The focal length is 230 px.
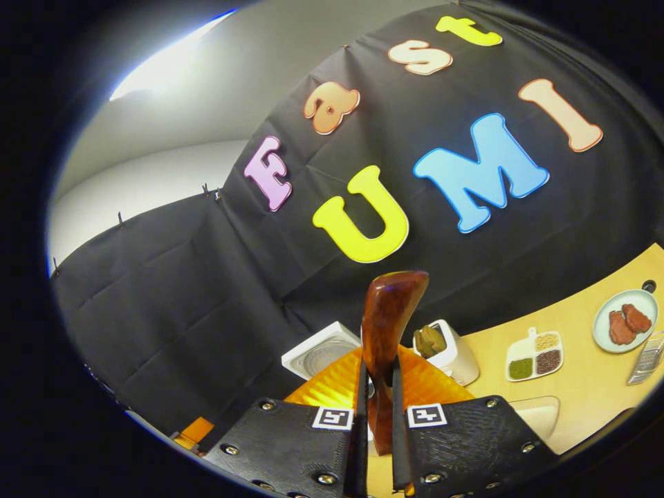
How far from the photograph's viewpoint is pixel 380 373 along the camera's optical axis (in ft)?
0.327

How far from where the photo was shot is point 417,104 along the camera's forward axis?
1.630ft

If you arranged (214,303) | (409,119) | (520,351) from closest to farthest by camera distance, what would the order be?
(520,351) < (409,119) < (214,303)

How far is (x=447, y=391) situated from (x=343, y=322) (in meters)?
0.872

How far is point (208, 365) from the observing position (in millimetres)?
916

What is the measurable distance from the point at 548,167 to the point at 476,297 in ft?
1.674

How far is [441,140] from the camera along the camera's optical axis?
500mm

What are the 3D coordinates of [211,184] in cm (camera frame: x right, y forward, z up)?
(-136.5, 212.0, 79.0)

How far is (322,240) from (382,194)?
0.975 ft

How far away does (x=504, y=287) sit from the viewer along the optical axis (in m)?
0.518

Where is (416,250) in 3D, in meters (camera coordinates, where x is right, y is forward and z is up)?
(0.258, 0.648, -0.003)

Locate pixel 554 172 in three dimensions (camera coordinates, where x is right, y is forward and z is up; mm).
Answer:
(571, 333, 248)

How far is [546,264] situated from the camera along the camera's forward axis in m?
0.418

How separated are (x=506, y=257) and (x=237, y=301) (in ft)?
3.869

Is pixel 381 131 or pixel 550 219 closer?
pixel 550 219

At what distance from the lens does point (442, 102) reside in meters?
0.454

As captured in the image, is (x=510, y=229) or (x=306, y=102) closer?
(x=510, y=229)

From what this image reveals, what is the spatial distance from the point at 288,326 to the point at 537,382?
3.523 ft

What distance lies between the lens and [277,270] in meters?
1.028

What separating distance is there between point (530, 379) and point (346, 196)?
81.2 centimetres

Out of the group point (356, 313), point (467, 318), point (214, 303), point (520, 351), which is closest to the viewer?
point (520, 351)

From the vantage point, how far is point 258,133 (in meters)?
0.882

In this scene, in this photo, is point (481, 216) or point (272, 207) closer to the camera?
point (481, 216)
